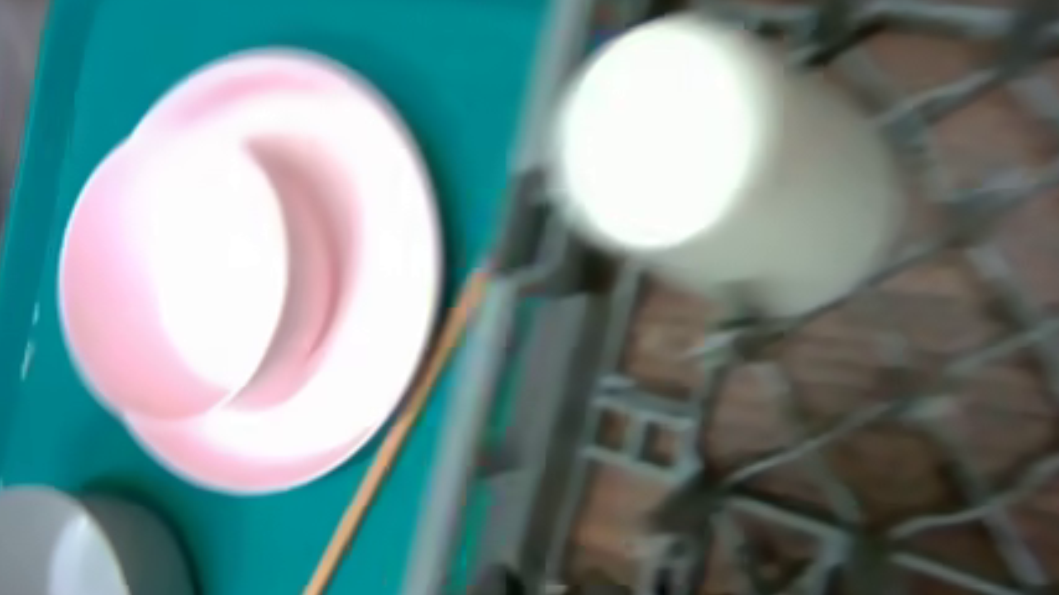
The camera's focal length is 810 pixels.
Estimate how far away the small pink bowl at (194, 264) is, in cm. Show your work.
Actual size ≈ 13.0 cm
Opposite edges: (129, 140), (240, 389)
Size in pixels = √((240 − 129)² + (389 − 140)²) = 273 px
Distance = focal length × actual size / size in pixels = 810 × 13.0 / 273 = 38.6 cm
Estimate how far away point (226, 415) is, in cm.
35.6
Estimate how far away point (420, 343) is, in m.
0.315
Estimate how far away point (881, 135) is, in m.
0.257
